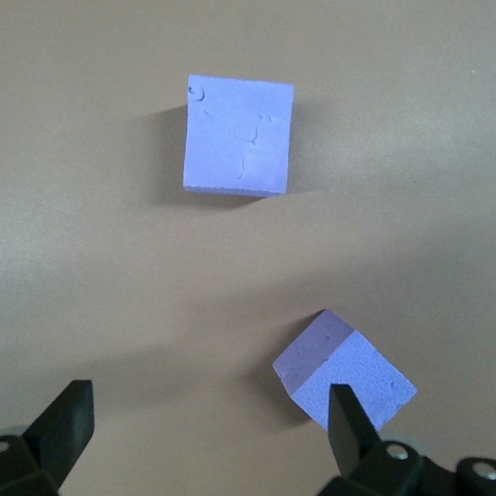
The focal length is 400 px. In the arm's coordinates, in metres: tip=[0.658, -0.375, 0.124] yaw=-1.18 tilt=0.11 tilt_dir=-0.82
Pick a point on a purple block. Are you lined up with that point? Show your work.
Purple block: pixel (239, 119)
Spot straight below the gripper: (205, 329)
Offset right in the image ≈ 0.022 m
Offset up in the image ≈ 0.134 m
Image right, in the arm's axes = (cos(yaw), sin(yaw)) = (cos(-1.18), sin(-1.18)) = (0.381, -0.925)
Image up, in the arm's axes = (-sin(yaw), cos(yaw)) = (0.925, 0.381)
Move = offset right · image right + offset up · image up = 0.022 · (0.381, -0.925) + 0.134 · (0.925, 0.381) = (0.132, 0.031) m
Target = tip + move = (0.658, -0.375) + (0.132, 0.031) = (0.790, -0.344) m
Length of the move = √(0.132² + 0.031²) = 0.136 m
Lined up (within 0.02 m)? 0.136 ≥ 0.02, so no
